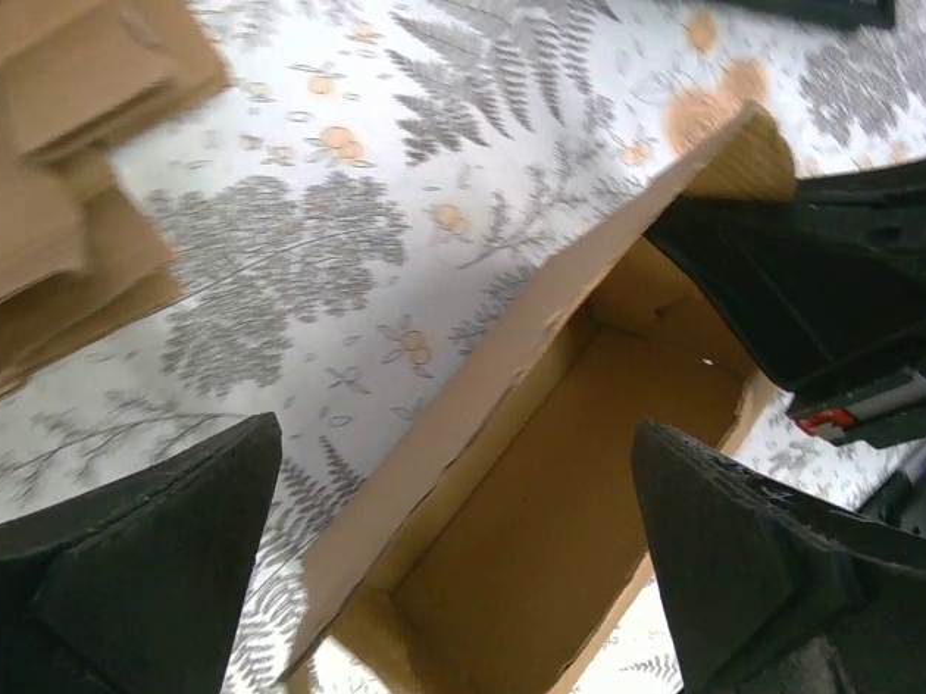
Looking at the picture, are the fingertips to the right or to the left of the floral-patterned table cover located at <431, 131>?
=> Right
Given the fingertips' 22 cm straight-line range, does the cardboard located at <479, 565> lie in range?
=> Yes
With respect to the picture, does the cardboard located at <479, 565> head down or up to reach the floral-patterned table cover located at <431, 131>?
=> Up
